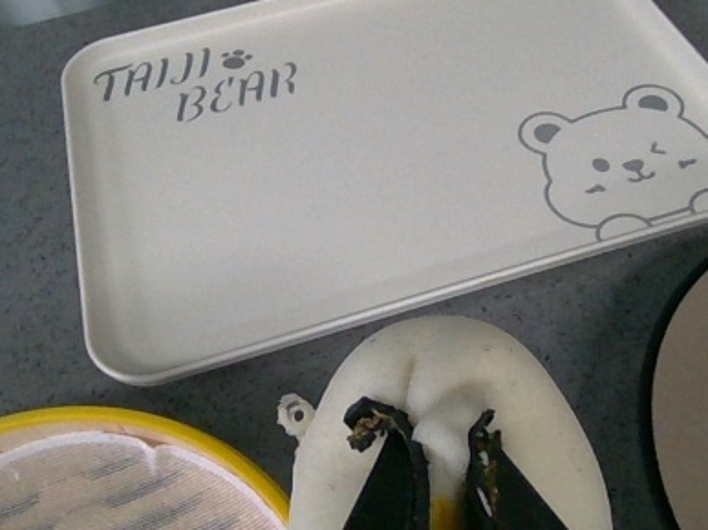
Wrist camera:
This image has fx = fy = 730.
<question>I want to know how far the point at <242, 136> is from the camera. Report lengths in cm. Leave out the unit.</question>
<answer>45</answer>
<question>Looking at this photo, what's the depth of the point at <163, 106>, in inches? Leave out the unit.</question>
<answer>18</answer>
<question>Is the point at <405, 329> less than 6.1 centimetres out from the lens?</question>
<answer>No.</answer>
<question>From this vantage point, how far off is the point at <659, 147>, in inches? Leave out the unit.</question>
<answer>17</answer>
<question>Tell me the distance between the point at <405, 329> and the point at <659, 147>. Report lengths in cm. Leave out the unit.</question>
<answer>36</answer>
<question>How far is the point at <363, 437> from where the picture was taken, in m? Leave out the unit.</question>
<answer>0.10</answer>
